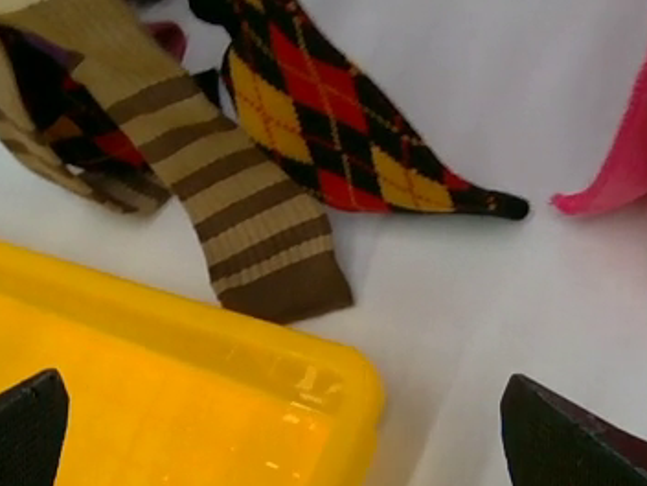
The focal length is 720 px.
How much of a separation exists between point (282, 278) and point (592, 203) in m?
0.149

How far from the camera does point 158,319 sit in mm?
314

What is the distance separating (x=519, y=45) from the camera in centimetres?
41.0

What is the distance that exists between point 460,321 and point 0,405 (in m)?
0.244

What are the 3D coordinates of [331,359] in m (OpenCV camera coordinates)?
(0.003, 0.044, 0.271)

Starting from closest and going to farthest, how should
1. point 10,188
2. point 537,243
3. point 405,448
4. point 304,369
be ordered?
point 304,369, point 405,448, point 537,243, point 10,188

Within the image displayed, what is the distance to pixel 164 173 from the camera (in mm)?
372

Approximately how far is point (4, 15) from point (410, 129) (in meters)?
0.171

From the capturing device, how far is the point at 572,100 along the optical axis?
1.239ft

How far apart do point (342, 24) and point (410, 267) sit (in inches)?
7.38

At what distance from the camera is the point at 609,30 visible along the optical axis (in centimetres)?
39.5

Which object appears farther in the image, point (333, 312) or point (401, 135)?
point (333, 312)

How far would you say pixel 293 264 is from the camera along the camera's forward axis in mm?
363

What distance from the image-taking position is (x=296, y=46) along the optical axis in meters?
0.273

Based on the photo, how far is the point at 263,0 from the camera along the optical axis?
263 millimetres

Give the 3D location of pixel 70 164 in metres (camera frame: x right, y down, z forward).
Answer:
(-0.154, -0.047, 0.437)

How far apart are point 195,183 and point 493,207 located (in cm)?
14.9

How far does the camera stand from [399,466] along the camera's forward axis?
30.3cm

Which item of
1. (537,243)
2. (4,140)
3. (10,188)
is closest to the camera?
(537,243)

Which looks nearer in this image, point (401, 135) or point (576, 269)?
point (401, 135)

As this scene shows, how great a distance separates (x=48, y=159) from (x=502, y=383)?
255mm

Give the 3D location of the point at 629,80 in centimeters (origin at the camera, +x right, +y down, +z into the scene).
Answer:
(15.3, -8.1, 37.3)

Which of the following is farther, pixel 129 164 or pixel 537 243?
pixel 129 164
